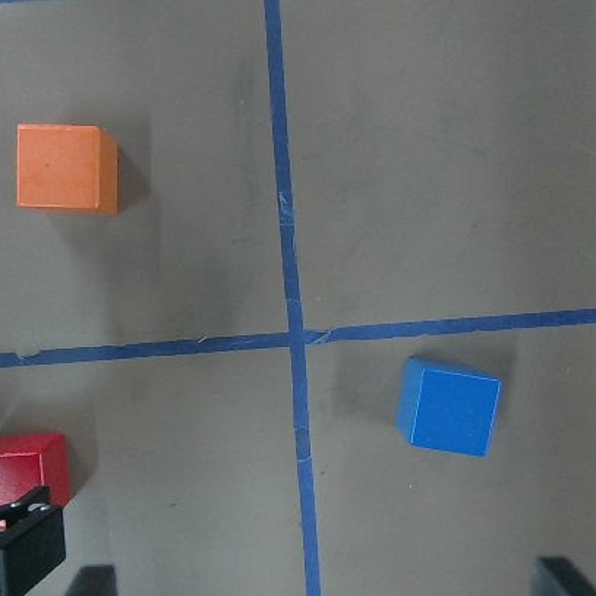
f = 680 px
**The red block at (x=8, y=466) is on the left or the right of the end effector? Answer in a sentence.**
Aligning the TCP with the red block at (x=8, y=466) requires a shift to the left.

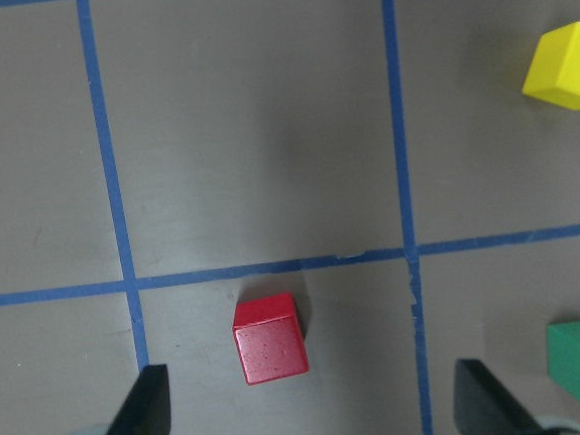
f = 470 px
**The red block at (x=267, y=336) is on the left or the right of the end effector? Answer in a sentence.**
Aligning the TCP with the red block at (x=267, y=336) requires a shift to the left.

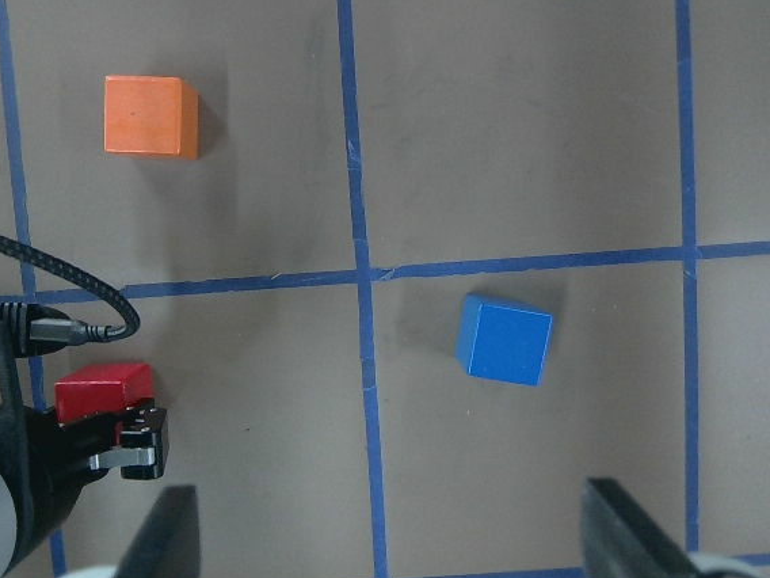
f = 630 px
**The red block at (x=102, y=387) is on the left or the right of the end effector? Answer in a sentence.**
Aligning the TCP with the red block at (x=102, y=387) requires a shift to the left.

